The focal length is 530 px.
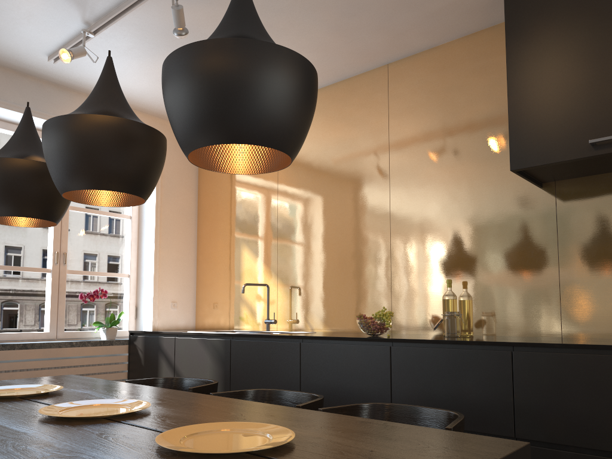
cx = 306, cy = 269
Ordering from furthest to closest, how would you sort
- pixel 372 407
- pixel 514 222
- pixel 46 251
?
pixel 46 251
pixel 514 222
pixel 372 407

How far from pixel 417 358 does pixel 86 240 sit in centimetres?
5115

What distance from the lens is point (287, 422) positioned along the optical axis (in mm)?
1613

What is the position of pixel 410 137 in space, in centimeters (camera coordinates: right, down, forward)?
(71, -90, 359)

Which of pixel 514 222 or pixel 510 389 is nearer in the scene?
pixel 510 389

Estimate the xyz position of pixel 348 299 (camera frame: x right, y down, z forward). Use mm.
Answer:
(310, 221, 3833)

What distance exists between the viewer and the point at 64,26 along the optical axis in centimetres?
327

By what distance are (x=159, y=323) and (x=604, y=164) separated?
3591 mm

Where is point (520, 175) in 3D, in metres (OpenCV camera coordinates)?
(1.11, -0.49, 2.74)

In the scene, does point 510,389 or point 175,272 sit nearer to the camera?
point 510,389

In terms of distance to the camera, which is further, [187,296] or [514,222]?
[187,296]

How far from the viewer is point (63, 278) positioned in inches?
169

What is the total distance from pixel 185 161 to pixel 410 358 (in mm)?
3198

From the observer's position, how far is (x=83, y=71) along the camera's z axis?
3861mm

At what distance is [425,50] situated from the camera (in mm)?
3560

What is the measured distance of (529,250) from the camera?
303cm

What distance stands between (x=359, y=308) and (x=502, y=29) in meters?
2.00

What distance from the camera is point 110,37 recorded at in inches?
134

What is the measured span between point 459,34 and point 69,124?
8.63 feet

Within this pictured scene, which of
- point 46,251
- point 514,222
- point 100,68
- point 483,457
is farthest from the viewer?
point 46,251

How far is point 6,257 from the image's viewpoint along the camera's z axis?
45.6 m

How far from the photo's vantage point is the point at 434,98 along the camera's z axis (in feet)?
11.5

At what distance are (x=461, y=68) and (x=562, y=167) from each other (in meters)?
1.08
